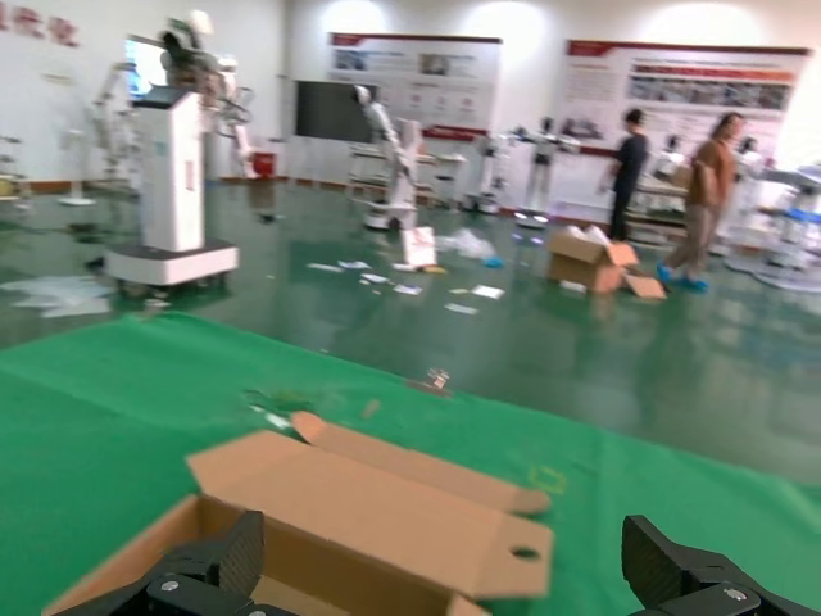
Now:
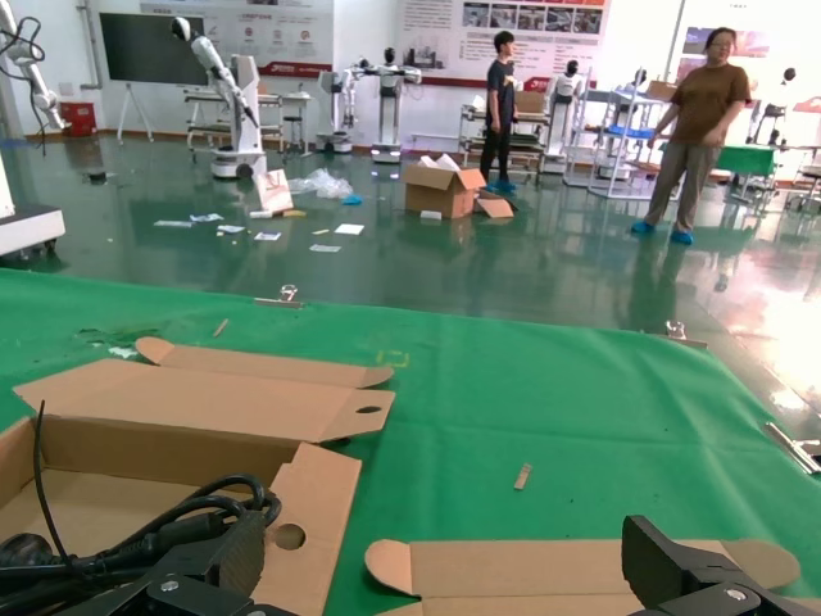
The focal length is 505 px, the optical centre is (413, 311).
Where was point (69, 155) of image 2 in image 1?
[249, 197]
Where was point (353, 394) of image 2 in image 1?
[504, 522]
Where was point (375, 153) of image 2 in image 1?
[520, 216]
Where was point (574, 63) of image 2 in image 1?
[749, 140]
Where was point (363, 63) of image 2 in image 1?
[520, 131]
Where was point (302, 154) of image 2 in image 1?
[448, 211]
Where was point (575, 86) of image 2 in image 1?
[749, 164]
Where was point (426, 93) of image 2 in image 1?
[580, 162]
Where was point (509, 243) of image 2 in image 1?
[655, 325]
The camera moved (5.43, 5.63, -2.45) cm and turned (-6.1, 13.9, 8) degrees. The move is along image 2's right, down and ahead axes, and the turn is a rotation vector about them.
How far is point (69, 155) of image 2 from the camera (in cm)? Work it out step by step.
Same point in image 1: (249, 197)
Lens distortion: small
Corrected for the turn = (249, 197) rotated by (6.1, -13.9, -8) degrees = (70, 158)
Disparity in y = 158 - 155 = 3 px, too small to triangulate
Depth by eye ≈ 517.9 cm
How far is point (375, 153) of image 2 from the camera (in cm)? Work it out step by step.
Same point in image 1: (520, 216)
Lens distortion: small
Corrected for the turn = (520, 216) rotated by (6.1, -13.9, -8) degrees = (379, 156)
Disparity in x = 379 - 375 = 4 px, too small to triangulate
Depth by eye ≈ 597.7 cm
